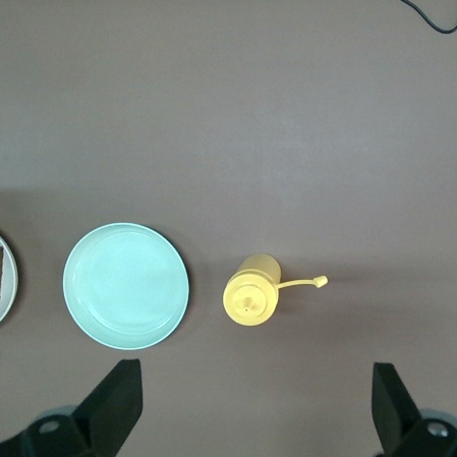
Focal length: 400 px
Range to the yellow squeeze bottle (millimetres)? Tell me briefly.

Roughly 438 millimetres.

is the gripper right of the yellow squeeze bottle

Yes.

